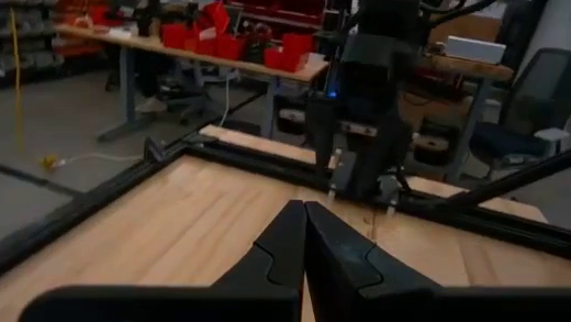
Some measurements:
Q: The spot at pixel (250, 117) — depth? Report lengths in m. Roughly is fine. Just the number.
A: 3.3
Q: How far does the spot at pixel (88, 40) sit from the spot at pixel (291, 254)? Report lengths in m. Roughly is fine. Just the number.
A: 4.7
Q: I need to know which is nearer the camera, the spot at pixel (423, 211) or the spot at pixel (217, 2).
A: spot at pixel (423, 211)
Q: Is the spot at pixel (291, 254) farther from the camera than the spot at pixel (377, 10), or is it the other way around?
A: spot at pixel (377, 10)
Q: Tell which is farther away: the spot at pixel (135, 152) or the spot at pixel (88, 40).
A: spot at pixel (88, 40)
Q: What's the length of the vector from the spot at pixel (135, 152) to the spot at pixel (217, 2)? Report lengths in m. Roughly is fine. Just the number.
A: 1.2
